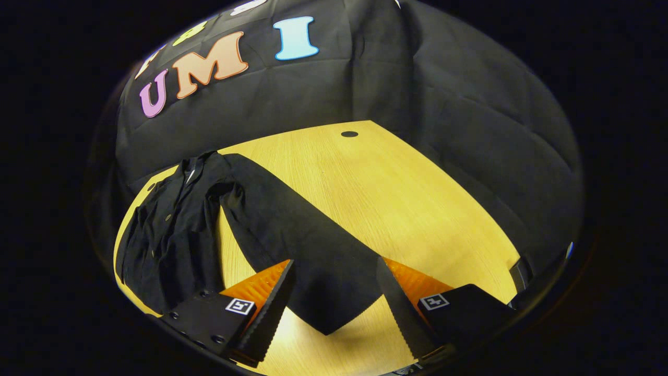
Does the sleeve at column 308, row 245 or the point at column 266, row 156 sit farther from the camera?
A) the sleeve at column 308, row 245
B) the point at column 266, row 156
B) the point at column 266, row 156
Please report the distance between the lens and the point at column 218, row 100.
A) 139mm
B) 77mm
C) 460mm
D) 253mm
C) 460mm
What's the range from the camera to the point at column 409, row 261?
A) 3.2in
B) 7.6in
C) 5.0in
B) 7.6in
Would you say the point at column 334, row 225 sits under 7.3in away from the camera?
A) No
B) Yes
A) No
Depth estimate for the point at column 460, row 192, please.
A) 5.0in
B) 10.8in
B) 10.8in
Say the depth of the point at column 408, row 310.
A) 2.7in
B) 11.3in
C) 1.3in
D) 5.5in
A) 2.7in
